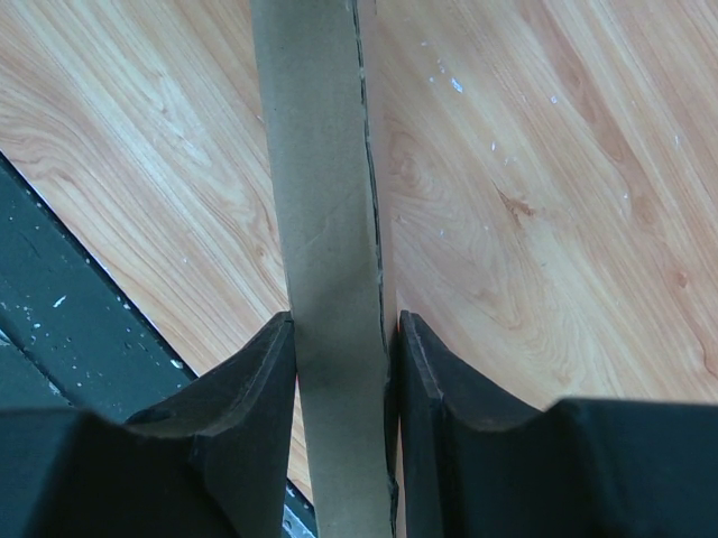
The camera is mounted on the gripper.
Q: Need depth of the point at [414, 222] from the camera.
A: 26.7 centimeters
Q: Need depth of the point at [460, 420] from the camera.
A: 6.4 centimeters
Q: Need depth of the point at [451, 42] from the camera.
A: 24.8 centimeters
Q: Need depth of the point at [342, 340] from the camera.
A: 13.0 centimeters
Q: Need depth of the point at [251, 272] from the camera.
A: 26.5 centimeters
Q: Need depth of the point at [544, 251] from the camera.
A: 27.6 centimeters
